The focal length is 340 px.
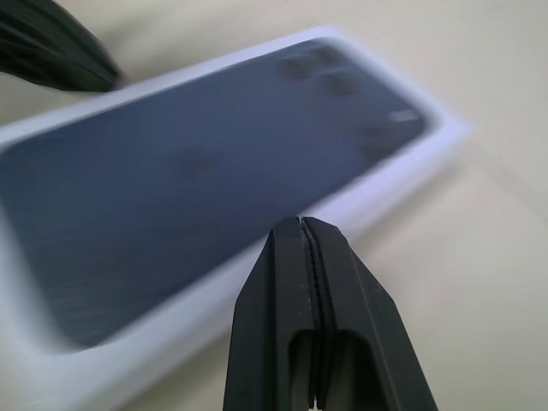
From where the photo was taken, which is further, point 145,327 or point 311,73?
point 311,73

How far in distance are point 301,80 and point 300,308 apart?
116mm

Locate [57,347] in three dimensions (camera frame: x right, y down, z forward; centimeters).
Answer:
(-5.0, 3.4, 8.0)

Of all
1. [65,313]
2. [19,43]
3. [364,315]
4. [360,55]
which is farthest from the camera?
[360,55]

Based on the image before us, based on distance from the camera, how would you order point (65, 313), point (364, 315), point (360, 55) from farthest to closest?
point (360, 55) → point (65, 313) → point (364, 315)

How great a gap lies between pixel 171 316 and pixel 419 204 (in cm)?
11.5

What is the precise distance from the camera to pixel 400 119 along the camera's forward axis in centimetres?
14.5

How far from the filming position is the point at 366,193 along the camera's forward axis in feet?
0.415

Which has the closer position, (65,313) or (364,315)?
(364,315)

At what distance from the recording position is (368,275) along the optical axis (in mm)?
71

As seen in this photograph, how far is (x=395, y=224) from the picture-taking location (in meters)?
0.141

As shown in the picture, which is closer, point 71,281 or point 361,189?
point 71,281

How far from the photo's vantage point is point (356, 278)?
0.068m

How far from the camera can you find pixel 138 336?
0.083 m

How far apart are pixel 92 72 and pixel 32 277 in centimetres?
8.6

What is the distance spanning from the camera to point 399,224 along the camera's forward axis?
0.465ft

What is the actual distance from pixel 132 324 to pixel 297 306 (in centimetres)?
4.6

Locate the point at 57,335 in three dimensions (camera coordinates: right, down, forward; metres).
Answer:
(-0.051, 0.031, 0.081)

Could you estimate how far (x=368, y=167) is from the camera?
0.130 metres

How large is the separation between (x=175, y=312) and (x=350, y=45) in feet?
0.513

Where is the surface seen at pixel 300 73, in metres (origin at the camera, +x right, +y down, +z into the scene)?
(0.014, -0.060, 0.154)

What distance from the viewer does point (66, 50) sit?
129mm

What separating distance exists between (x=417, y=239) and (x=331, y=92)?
0.072 metres
